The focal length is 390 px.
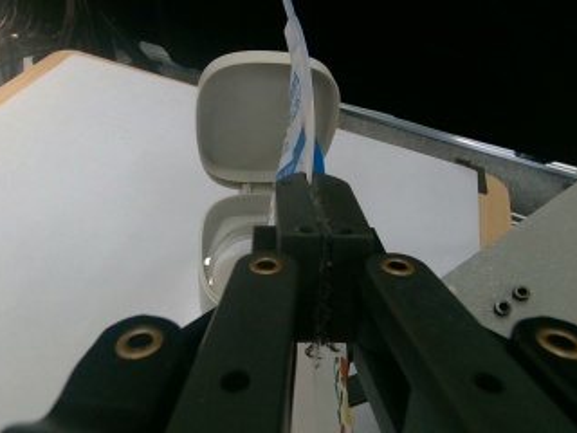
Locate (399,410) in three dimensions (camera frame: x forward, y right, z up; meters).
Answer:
(0.070, 0.020, -0.035)

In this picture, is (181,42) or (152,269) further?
(181,42)

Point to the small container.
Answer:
[249,170]

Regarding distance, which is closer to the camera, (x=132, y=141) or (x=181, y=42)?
(x=132, y=141)

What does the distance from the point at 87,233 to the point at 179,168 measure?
104mm

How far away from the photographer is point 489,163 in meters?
1.528

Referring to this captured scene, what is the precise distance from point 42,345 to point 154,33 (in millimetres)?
1331

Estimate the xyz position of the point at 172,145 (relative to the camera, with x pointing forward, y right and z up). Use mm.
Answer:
(399, -119, 73)

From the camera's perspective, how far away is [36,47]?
1.544 m

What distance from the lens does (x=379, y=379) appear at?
7.7cm

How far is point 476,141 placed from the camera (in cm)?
152.4

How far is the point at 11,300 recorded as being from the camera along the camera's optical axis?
27.4 centimetres

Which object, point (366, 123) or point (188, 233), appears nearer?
point (188, 233)

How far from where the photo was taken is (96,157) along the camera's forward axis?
372mm

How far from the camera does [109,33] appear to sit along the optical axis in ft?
4.504

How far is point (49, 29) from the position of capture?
1.488m

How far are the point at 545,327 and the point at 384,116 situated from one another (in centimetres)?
151.0

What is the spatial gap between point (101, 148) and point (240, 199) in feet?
0.742
